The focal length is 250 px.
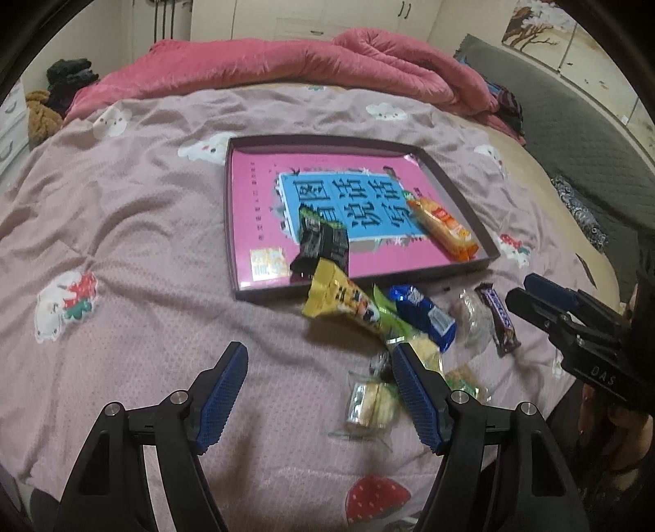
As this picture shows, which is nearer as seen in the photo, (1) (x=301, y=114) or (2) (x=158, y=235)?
(2) (x=158, y=235)

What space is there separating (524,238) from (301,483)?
493 mm

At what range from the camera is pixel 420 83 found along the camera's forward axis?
0.628m

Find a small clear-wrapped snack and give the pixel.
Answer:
(371, 403)

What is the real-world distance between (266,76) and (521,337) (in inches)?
30.30

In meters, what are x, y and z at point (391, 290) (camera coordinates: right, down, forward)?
(0.053, 0.008, 0.189)

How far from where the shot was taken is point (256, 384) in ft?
0.542

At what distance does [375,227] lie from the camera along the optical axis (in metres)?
0.271

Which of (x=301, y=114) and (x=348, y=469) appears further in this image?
(x=301, y=114)

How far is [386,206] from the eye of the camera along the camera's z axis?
11.65 inches

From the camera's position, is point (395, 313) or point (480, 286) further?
point (480, 286)

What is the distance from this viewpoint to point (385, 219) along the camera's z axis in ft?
0.927

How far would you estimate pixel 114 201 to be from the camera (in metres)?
0.202

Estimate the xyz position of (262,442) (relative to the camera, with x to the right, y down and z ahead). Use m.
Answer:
(-0.042, 0.112, 0.145)

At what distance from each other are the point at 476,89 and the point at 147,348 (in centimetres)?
131.4

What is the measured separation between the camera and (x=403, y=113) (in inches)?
18.13

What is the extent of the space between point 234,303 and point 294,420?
0.094 metres

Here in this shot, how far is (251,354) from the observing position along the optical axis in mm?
172
